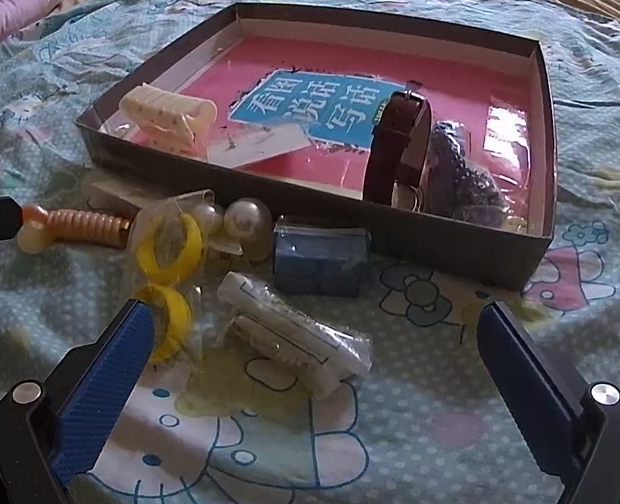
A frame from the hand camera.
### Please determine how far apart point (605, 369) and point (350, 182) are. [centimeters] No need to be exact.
approx. 17 cm

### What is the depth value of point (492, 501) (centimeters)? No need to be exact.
approx. 13 cm

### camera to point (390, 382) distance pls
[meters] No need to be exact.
approx. 0.17 m

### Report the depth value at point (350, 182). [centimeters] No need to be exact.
approx. 24 cm

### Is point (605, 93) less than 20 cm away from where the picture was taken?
no

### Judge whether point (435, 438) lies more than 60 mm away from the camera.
yes

